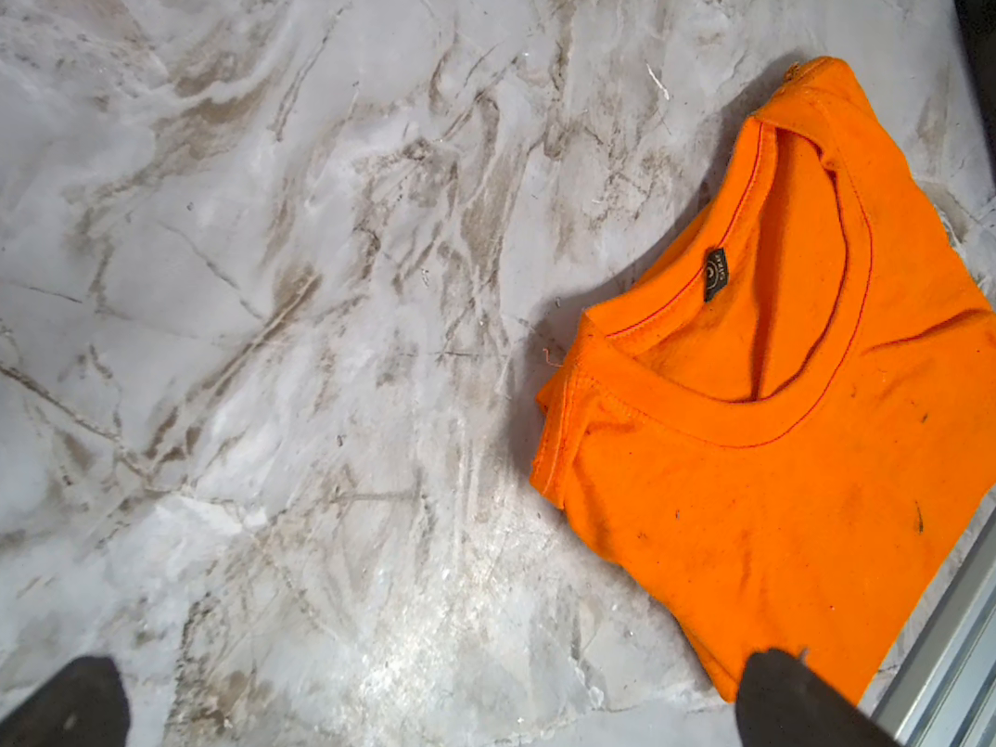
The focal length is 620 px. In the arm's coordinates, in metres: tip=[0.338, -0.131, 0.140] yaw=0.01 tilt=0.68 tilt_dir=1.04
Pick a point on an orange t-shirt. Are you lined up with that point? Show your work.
Orange t-shirt: pixel (783, 409)
Where the gripper would land if lowered straight down: (299, 524)
Offset right in the image ≈ 0.217 m
Offset up in the image ≈ 0.032 m
Image right, in the arm's axes = (cos(yaw), sin(yaw)) = (cos(0.01), sin(0.01)) = (1.000, 0.010)
Image up, in the arm's axes = (-sin(yaw), cos(yaw)) = (-0.010, 1.000)
Move = offset right × image right + offset up × image up = 0.217 × (1.000, 0.010) + 0.032 × (-0.010, 1.000) = (0.217, 0.034) m
Target = tip + move = (0.338, -0.131) + (0.217, 0.034) = (0.555, -0.097) m
Length of the move = √(0.217² + 0.034²) = 0.220 m
Lined up (within 0.02 m)? 0.220 ≥ 0.02, so no
